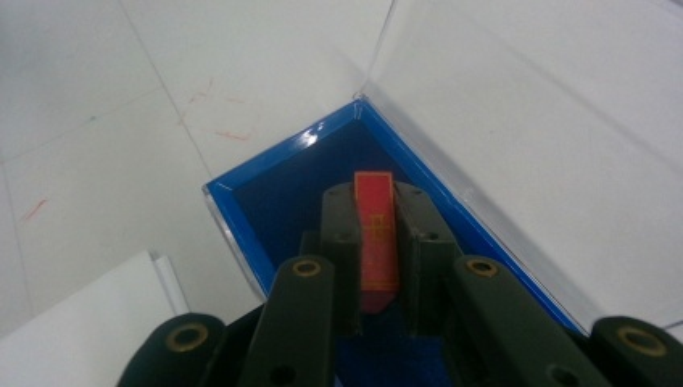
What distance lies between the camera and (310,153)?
155mm

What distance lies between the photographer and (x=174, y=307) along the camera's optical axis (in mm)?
143

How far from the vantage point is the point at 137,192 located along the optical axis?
0.561 feet

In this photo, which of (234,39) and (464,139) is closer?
(464,139)

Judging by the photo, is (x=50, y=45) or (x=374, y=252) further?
(x=50, y=45)

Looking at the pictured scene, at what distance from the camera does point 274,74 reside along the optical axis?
7.86 inches

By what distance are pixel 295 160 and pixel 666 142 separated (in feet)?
0.569

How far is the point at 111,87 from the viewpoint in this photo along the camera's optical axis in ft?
0.669

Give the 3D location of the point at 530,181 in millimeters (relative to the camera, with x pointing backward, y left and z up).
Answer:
(-160, -87, 5)

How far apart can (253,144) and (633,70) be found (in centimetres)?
20.3

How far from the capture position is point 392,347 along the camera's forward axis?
118mm

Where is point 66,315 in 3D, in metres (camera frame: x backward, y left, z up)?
(-0.145, 0.114, -0.051)

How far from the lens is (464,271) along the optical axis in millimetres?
69

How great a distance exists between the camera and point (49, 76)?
8.32 inches

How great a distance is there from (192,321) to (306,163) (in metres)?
0.099

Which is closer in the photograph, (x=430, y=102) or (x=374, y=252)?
(x=374, y=252)

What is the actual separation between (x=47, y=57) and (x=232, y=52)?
120 millimetres

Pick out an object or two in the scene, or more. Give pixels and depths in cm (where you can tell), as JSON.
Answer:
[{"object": "thin red card", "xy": [376, 236], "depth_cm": 9.3}, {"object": "clear lid", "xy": [516, 121]}]
